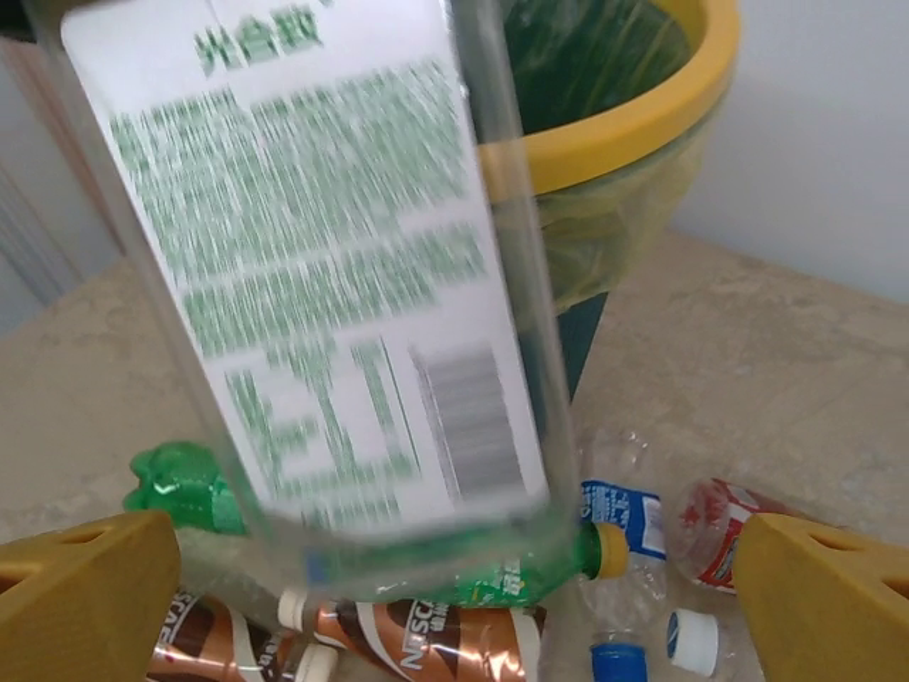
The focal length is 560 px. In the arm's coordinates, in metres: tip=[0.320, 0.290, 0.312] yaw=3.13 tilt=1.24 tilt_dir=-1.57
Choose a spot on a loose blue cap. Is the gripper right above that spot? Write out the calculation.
Loose blue cap: pixel (614, 661)
Going straight down, the gripper lands at: (458, 575)
Error right in the image ≈ 0.077 m
Error up in the image ≈ 0.047 m, ignoring height (the point only appears below the landing spot because of the viewpoint)
Image right, in the arm's axes = (cos(yaw), sin(yaw)) = (cos(3.13), sin(3.13)) = (-1.000, 0.012)
Image up, in the arm's axes = (-sin(yaw), cos(yaw)) = (-0.012, -1.000)
Move = error right × image right + error up × image up = 0.077 × (-1.000, 0.012) + 0.047 × (-0.012, -1.000) = (-0.078, -0.046) m
Target = tip + move = (0.320, 0.290) + (-0.078, -0.046) = (0.242, 0.244) m
Distance to move = √((-0.078)² + (-0.046)²) = 0.091 m
Lined up (within 0.02 m)? 0.091 ≥ 0.02, so no
